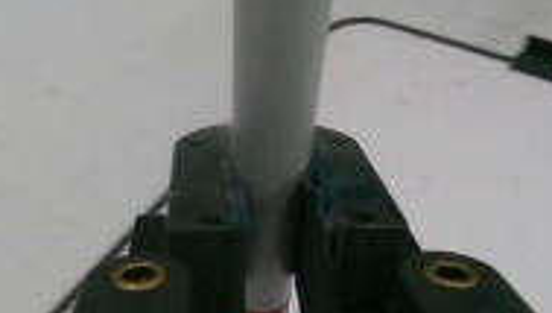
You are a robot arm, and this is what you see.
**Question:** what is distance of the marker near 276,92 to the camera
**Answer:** 88 mm

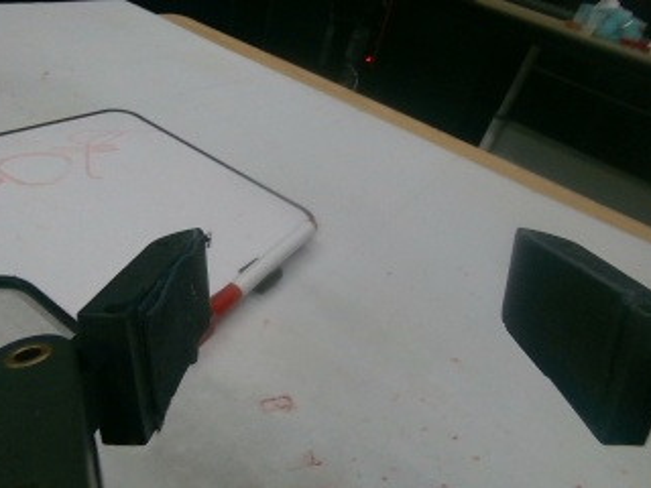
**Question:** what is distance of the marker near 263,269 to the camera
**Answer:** 244 mm

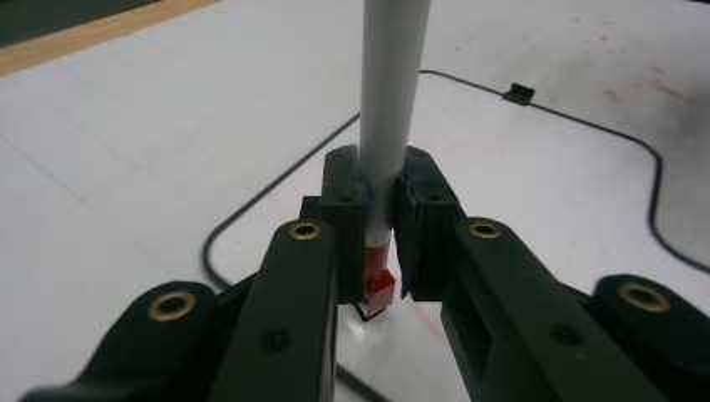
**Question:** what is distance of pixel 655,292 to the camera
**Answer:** 61 mm

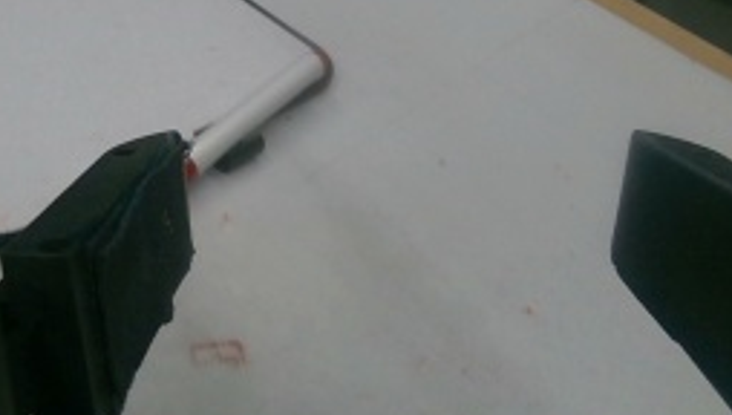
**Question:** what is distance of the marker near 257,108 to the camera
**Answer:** 228 mm

